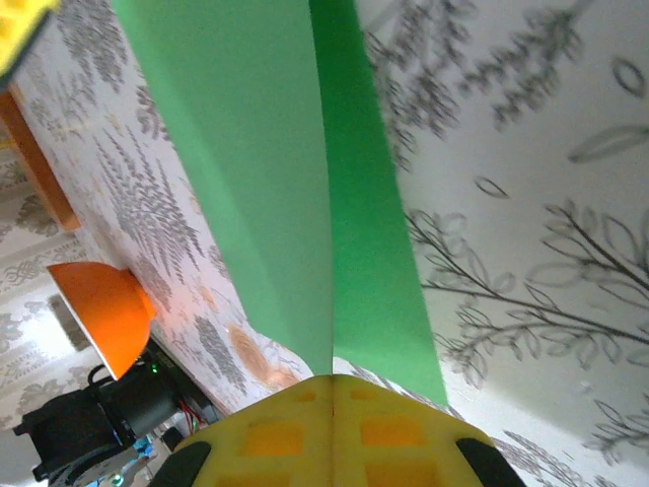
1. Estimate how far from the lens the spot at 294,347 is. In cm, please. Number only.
15.9
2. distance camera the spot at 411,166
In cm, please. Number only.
7.7
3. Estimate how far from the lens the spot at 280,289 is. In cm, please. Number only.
14.5
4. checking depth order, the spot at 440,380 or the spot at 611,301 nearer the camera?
spot at 611,301
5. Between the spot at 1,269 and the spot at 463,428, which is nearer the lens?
spot at 463,428
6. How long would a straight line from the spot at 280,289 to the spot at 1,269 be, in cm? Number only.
65.0
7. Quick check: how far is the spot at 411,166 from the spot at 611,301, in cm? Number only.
4.0
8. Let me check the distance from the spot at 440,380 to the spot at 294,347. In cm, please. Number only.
7.2
